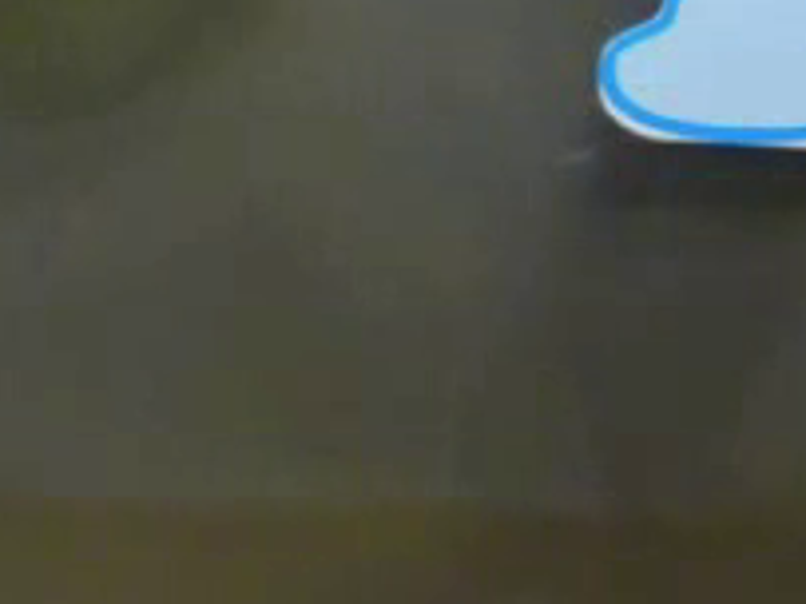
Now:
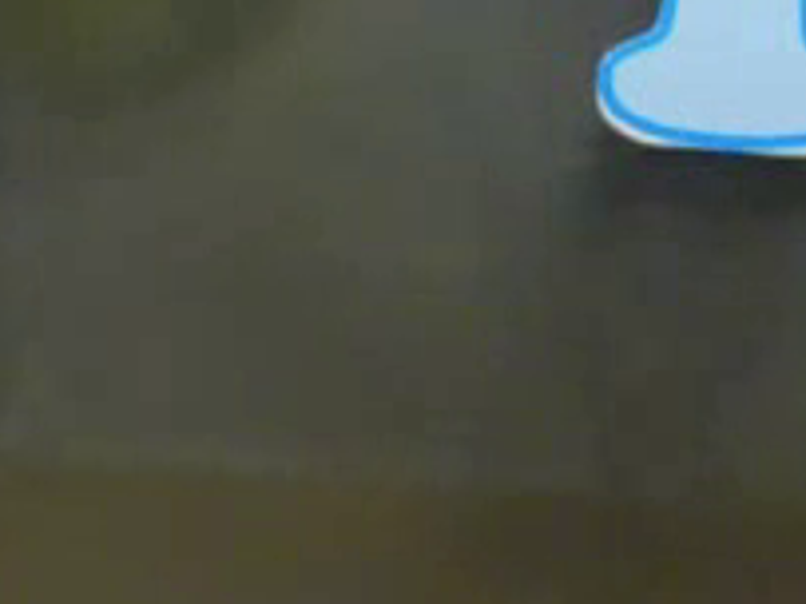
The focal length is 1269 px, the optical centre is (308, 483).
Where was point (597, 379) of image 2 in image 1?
[607, 391]
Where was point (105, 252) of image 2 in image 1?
[78, 269]
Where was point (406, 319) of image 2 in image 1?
[402, 333]
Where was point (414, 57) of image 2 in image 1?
[401, 52]
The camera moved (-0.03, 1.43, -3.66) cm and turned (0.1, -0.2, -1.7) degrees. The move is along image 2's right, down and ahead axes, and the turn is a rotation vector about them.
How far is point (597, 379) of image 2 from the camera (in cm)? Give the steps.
Same point in image 1: (607, 391)
Lens distortion: too large to triangulate
Depth by eye ≈ 58.9 cm
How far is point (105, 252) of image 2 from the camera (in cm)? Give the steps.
Same point in image 1: (78, 269)
Lens distortion: too large to triangulate
Depth by eye ≈ 59.9 cm
